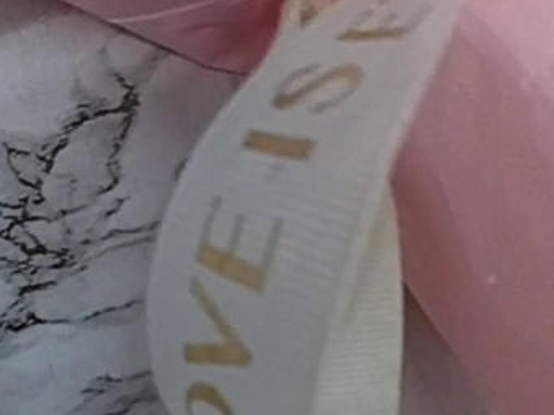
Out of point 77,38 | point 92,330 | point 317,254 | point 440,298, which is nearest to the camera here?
point 317,254

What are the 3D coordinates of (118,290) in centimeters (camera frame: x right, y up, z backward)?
(-3.0, -1.5, -10.1)

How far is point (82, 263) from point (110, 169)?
2.0 cm

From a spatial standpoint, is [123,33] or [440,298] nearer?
[440,298]

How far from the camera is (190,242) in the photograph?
68 mm

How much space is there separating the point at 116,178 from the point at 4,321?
36mm

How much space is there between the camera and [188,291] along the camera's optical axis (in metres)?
0.07

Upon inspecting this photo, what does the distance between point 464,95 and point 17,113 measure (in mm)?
90

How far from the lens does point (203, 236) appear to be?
67mm

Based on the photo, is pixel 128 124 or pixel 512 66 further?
pixel 128 124

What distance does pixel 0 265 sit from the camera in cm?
9.7

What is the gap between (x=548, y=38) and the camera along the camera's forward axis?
5.3 cm

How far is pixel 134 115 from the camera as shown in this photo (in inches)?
4.49

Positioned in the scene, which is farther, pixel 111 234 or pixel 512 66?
pixel 111 234

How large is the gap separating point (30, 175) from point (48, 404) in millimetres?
45

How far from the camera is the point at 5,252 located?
3.86 inches

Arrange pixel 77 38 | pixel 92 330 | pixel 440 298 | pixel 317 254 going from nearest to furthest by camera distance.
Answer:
pixel 317 254 → pixel 440 298 → pixel 92 330 → pixel 77 38

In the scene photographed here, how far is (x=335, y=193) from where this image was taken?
5.6 centimetres

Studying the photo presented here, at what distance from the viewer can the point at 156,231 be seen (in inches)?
4.18

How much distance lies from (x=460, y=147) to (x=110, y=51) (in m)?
0.09

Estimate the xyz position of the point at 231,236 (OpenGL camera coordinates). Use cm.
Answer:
(-0.5, -0.3, -6.3)

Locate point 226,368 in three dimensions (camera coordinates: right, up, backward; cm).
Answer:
(-0.6, -1.9, -6.2)

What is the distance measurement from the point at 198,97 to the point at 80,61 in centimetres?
2.8
